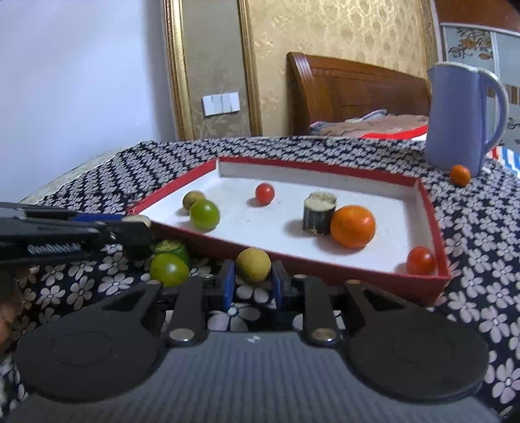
[INFO] the longan near (253, 266) breadth: 0.9 inches
[INFO] the longan near (253, 266) z distance from camera: 5.3 inches
